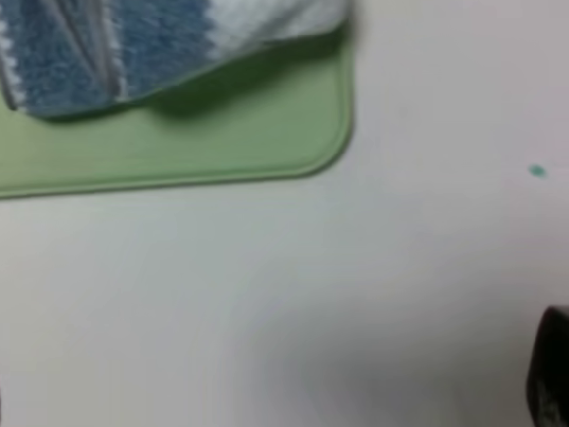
How far would my fingertips travel in a straight line to get to the towel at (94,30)? A rough figure will do.
around 24cm
What forward advance puts the fingertips level with the tray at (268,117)? A rough figure will do.
around 26cm
Which side would I find the tray on relative to my fingers, left or right?
right
